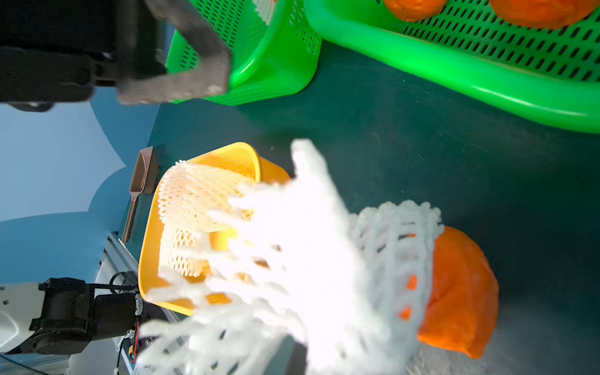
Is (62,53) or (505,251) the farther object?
(505,251)

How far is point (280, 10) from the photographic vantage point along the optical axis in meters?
0.232

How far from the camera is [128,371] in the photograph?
48.1cm

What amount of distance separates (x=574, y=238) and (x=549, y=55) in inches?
4.57

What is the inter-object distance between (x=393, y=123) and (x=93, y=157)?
2.414 ft

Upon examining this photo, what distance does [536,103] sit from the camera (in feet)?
0.305

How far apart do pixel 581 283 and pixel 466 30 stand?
0.187 m

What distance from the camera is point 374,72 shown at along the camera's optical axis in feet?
0.874

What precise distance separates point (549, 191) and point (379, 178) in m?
0.119

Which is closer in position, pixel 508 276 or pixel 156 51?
pixel 156 51

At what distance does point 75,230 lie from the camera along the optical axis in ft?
2.232

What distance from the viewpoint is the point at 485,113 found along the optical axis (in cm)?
18.9

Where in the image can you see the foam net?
(328,270)

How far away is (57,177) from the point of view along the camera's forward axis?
640 mm

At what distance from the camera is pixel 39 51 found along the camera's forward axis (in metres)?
0.114

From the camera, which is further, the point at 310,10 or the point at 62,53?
the point at 310,10

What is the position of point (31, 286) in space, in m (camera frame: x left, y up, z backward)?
(0.357, -0.122, -0.380)

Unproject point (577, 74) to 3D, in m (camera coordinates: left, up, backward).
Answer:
(-0.182, 0.068, -0.153)
